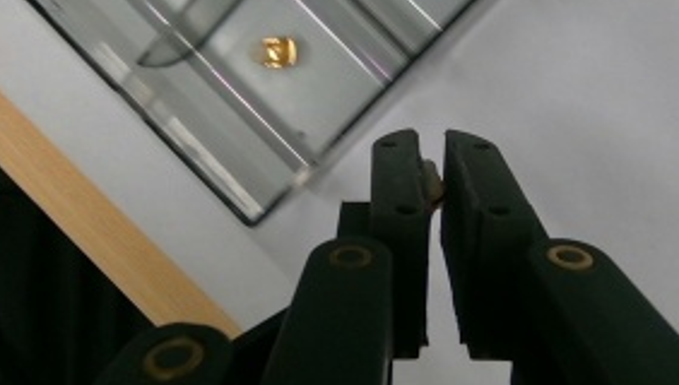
[request] Depth reading at the spot at pixel 136,208, in cm? Digits only.
[reply] 19.4
[request] Depth reading at the spot at pixel 550,172, in cm? Digits only.
[reply] 16.3
[request] I need to know: is the spot at pixel 437,95 nearer the camera than the spot at pixel 610,282 is? Yes or no?
[reply] no
[request] Judging from the image, how far is the spot at pixel 437,95 from the spot at pixel 136,208, in cm? Digits only.
[reply] 11.4
[request] I'd like the distance from the camera to the spot at pixel 663,285. (Unit: cm) Digits only.
[reply] 16.3
[request] Estimate depth: the spot at pixel 176,208. (Unit: cm) Digits only.
[reply] 19.1
